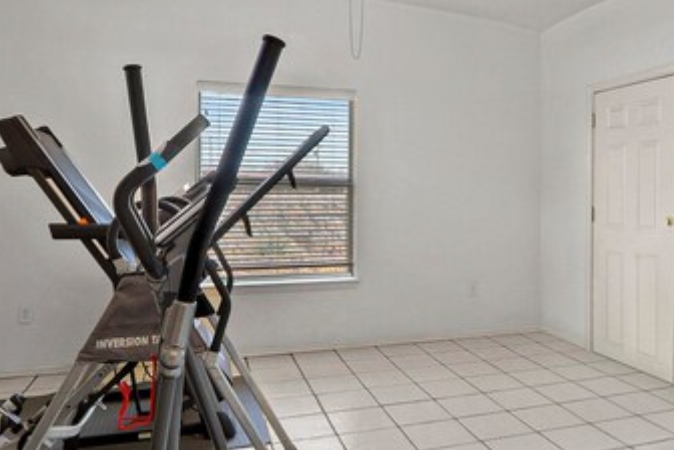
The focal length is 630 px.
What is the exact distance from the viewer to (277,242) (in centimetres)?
501

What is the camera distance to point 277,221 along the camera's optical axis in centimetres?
501

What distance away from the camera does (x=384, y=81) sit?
5.11 meters

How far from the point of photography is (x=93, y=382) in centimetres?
236

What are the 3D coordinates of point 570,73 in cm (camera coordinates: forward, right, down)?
(495, 195, -126)

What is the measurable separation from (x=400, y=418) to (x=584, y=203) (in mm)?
2422

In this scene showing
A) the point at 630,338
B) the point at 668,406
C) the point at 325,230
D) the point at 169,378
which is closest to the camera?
the point at 169,378

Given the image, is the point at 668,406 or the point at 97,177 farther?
the point at 97,177

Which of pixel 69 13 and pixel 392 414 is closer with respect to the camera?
pixel 392 414

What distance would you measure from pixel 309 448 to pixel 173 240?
5.63ft

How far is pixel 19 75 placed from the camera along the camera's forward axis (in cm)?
462

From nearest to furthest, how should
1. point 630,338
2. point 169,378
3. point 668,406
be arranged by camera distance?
point 169,378 → point 668,406 → point 630,338

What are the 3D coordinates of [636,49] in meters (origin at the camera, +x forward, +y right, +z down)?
(4.14, 2.13, -1.25)

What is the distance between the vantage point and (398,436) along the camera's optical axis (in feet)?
10.9

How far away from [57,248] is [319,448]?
8.23ft

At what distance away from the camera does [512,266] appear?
5460 millimetres

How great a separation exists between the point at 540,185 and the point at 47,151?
4.23 m

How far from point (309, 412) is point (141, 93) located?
1973 millimetres

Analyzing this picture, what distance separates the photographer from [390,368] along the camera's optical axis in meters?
4.55

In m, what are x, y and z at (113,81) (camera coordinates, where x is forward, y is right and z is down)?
(4.71, -1.54, -1.02)

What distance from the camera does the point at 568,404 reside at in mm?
3658

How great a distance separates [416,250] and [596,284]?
1484mm

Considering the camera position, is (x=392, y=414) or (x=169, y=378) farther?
(x=392, y=414)
